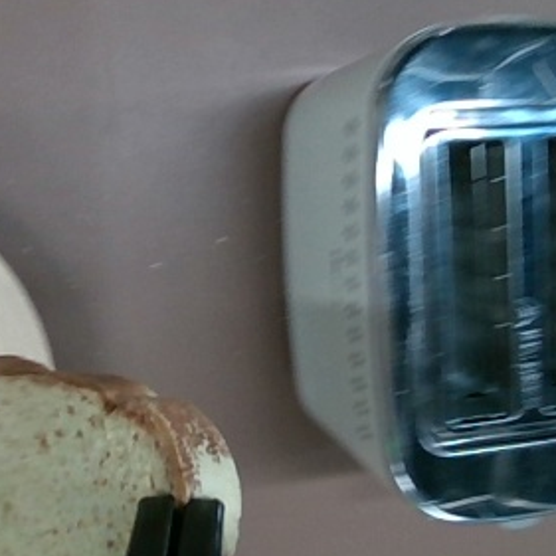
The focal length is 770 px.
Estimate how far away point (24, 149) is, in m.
0.494
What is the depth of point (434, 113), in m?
0.357
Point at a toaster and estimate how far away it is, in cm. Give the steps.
Position in the image: (473, 169)
Edges: (473, 24), (473, 521)
Apparent span = 521 - 24 = 497 px
Physical span ≈ 24.4 cm
Depth = focal length · physical span / apparent span = 770 · 24.4 / 497 = 37.8 cm
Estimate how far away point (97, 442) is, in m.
0.195
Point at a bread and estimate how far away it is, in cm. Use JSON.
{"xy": [64, 450], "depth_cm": 19.7}
